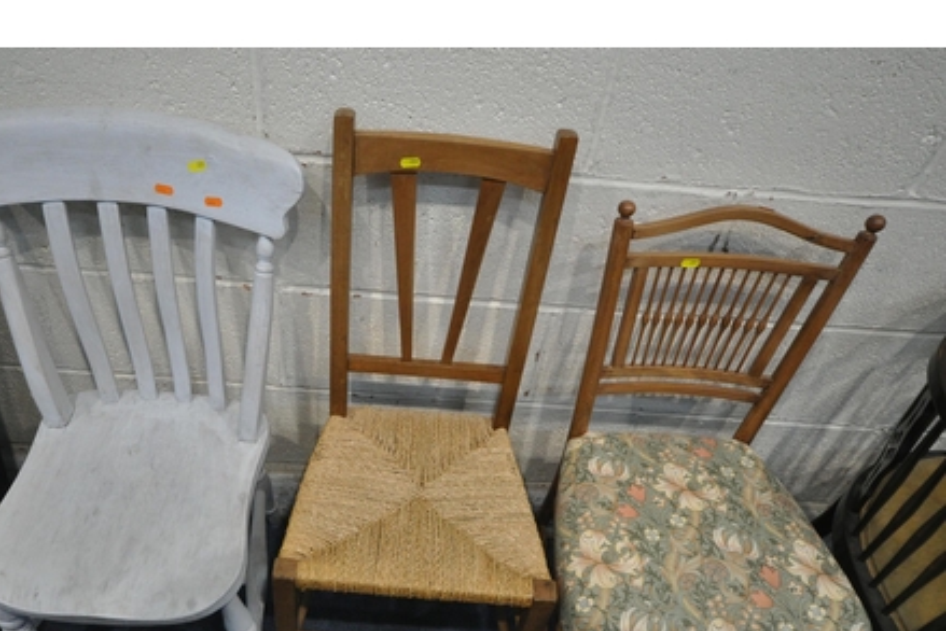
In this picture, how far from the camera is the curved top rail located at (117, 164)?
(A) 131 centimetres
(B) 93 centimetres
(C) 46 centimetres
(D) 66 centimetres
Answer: (B) 93 centimetres
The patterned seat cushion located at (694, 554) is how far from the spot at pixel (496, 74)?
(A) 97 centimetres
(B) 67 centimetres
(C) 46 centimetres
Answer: (B) 67 centimetres
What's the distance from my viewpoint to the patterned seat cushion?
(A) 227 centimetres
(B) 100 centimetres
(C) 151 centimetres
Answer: (B) 100 centimetres
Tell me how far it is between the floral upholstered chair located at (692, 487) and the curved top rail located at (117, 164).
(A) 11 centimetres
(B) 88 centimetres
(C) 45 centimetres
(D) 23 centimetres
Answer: (B) 88 centimetres
